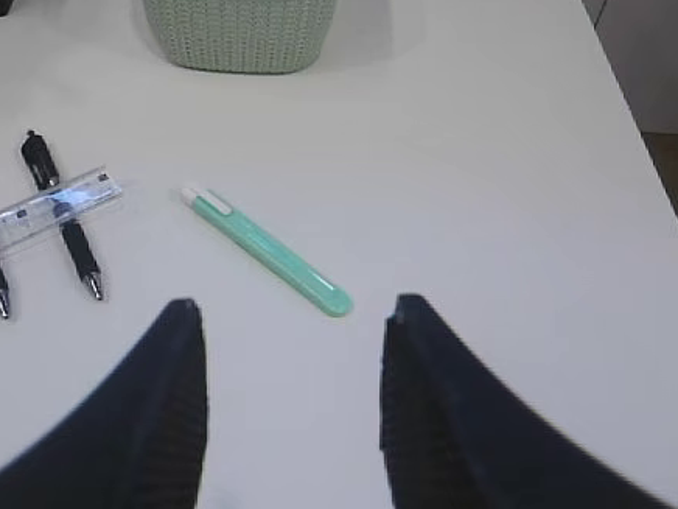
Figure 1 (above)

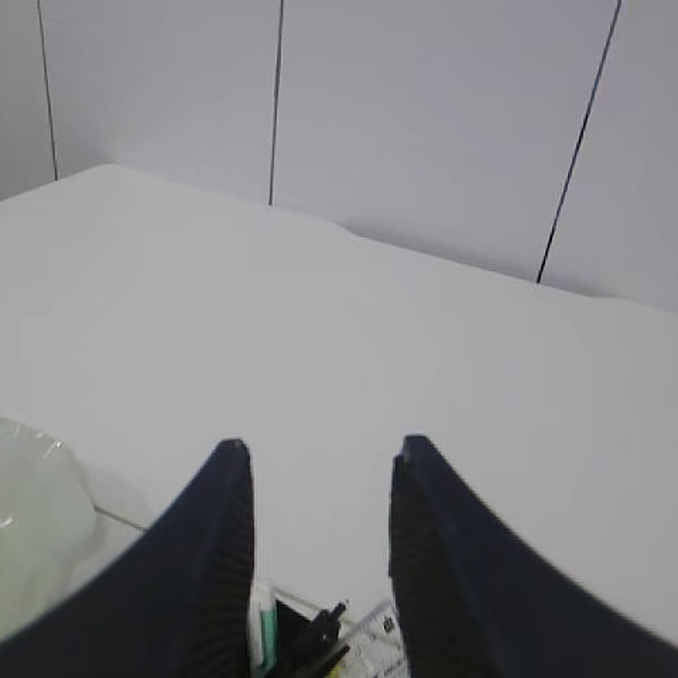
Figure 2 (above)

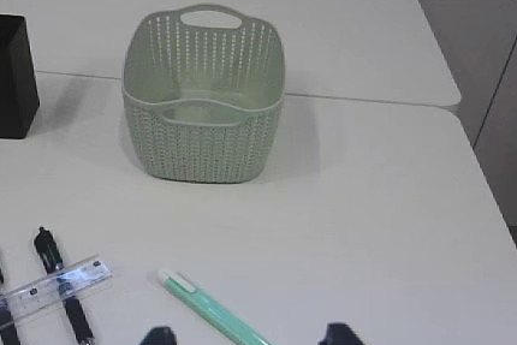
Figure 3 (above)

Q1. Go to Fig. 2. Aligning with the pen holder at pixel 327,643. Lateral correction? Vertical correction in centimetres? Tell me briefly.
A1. Jog 0.5 centimetres right and 19.4 centimetres down.

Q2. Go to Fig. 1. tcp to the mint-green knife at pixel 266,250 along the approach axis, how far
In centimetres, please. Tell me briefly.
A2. Approx. 28.3 centimetres.

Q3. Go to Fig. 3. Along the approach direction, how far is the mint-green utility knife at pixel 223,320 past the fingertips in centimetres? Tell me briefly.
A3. About 27.4 centimetres along the axis.

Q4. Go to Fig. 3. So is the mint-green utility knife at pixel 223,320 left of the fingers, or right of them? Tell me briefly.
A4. It's left for the mint-green utility knife at pixel 223,320.

